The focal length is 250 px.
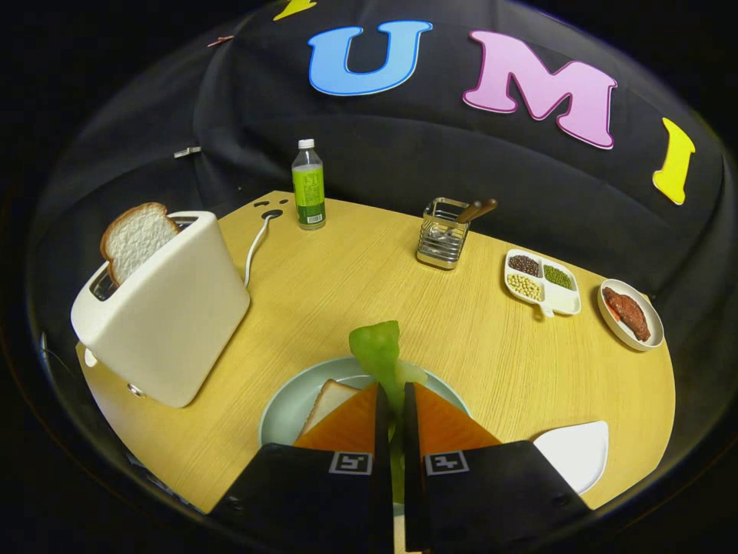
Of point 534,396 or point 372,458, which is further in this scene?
point 534,396

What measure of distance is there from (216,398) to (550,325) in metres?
0.462

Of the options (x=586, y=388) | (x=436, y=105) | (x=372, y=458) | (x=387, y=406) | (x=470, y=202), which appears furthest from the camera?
(x=470, y=202)

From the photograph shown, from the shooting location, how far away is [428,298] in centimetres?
35.5

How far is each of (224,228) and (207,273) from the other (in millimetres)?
408

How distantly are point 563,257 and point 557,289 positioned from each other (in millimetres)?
250

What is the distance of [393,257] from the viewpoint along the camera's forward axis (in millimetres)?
442

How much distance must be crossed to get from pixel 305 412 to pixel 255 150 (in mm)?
840

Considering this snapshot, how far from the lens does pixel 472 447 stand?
68 millimetres

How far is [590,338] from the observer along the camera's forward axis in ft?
0.903

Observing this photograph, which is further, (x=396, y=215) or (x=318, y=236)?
(x=396, y=215)

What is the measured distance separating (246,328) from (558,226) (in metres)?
0.669

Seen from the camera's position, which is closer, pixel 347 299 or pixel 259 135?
pixel 347 299

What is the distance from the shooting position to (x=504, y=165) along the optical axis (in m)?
0.441

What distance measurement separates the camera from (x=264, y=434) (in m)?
0.161

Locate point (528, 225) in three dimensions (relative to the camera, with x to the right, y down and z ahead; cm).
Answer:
(37.5, -14.9, 50.4)

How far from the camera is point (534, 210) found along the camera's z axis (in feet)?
1.557

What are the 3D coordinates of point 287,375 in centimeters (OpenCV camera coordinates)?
(-9.0, 11.8, 24.3)

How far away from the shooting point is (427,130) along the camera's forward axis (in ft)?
1.514

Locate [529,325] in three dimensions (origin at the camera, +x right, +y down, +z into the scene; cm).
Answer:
(23.3, 8.0, 30.9)

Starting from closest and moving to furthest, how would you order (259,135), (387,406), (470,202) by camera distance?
1. (387,406)
2. (470,202)
3. (259,135)

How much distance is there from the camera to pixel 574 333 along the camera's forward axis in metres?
0.288

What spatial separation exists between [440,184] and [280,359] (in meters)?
0.523
